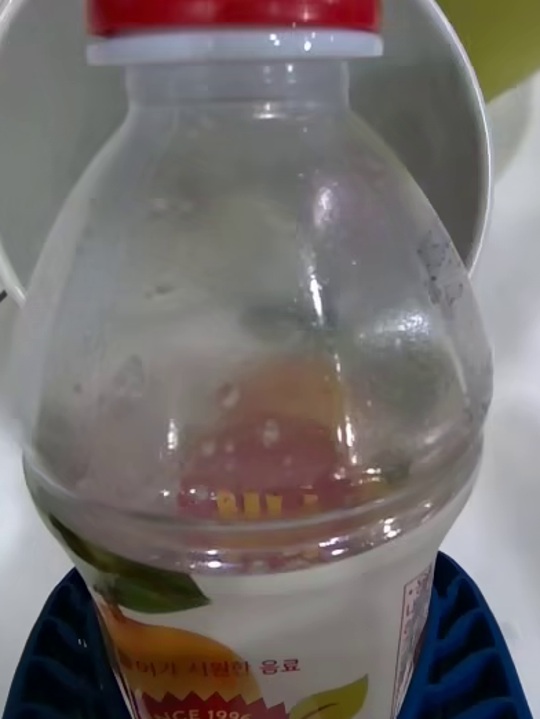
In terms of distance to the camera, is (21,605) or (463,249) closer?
(463,249)

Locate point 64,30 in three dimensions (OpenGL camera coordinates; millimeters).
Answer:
(-83, 133, -222)

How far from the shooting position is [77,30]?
229 millimetres

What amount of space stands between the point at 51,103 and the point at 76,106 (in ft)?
0.057

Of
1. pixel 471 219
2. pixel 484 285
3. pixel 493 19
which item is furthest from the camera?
pixel 484 285

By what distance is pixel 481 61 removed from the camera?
1.232 ft

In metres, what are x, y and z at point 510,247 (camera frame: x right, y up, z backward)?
(0.212, 0.099, -0.478)

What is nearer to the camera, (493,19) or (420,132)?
(420,132)

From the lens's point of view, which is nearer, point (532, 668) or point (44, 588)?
point (44, 588)

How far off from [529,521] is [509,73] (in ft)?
1.207

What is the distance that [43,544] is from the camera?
0.410 meters

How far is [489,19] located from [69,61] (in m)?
0.256

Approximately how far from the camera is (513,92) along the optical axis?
48.0 cm

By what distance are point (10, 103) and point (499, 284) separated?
0.403m

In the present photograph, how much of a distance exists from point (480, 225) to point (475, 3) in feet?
0.617

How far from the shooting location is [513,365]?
1.568 ft

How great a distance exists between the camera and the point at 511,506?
0.477 meters

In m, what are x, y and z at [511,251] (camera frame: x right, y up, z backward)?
(0.214, 0.095, -0.478)

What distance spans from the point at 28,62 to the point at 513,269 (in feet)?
1.341

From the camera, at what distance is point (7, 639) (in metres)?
0.406

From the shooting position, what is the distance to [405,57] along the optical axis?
244 mm

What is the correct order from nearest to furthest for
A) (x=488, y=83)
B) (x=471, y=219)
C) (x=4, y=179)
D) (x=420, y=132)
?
(x=4, y=179), (x=471, y=219), (x=420, y=132), (x=488, y=83)

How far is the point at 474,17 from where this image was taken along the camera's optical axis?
1.117 ft
